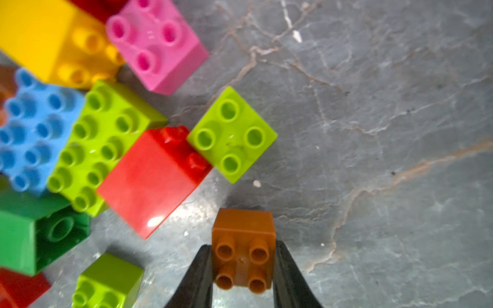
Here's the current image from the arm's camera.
- If the image were rotated 180 degrees, which side would the longer blue brick @ <43, 109> be on, left or right?
- Right.
- After applying np.flipud to the image, which would appear higher, the lime brick @ <108, 284> or the longer blue brick @ <43, 109>?
- The lime brick.
- If pixel size alone were used to judge real size, would that method underestimate or overestimate the yellow brick @ <54, 37> relative to the lime brick @ <108, 284>?
- Overestimate.
- Considering only the lime brick @ <108, 284> and the yellow brick @ <54, 37>, is the yellow brick @ <54, 37> in the background or the foreground?
- The foreground.
- For a vector drawn from the longer blue brick @ <43, 109> to the green brick @ <231, 136> in image coordinates, does its horizontal component point right or left?
- Right.
- A robot computes the horizontal offset from the lime brick @ <108, 284> to the green brick @ <231, 136> in image pixels, with x increasing rightward. Is that offset negative or positive?
- Positive.
